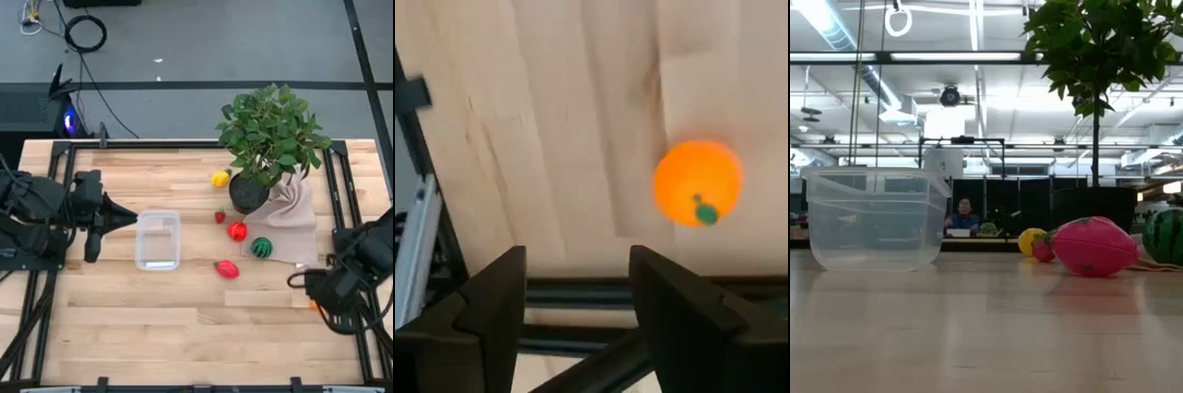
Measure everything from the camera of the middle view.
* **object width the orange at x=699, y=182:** 5.2 cm
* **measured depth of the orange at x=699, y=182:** 20.6 cm
